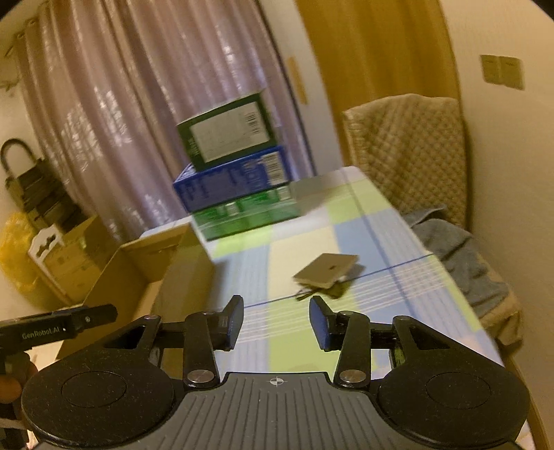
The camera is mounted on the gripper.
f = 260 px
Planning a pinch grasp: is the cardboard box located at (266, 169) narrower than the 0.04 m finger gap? Nope.
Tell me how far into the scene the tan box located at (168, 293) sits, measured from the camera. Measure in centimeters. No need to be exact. From the lens, the tan box located at (168, 293) is about 38 cm away.
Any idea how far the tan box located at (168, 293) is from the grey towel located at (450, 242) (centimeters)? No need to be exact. The tan box located at (168, 293) and the grey towel located at (450, 242) are 75 cm apart.
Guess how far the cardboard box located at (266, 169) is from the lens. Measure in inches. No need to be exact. The camera sees the cardboard box located at (266, 169) at a depth of 22 in.
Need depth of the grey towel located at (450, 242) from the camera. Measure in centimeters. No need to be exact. In camera coordinates, the grey towel located at (450, 242) has a depth of 65 cm.
